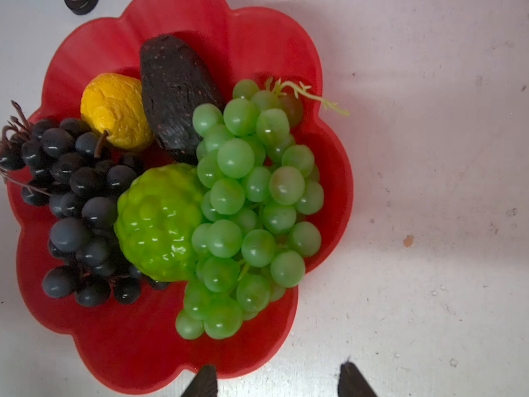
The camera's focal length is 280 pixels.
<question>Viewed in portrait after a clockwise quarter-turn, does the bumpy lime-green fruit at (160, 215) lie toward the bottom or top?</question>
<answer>top</answer>
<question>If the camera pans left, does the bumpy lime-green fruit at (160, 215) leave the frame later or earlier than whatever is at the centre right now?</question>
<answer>later</answer>
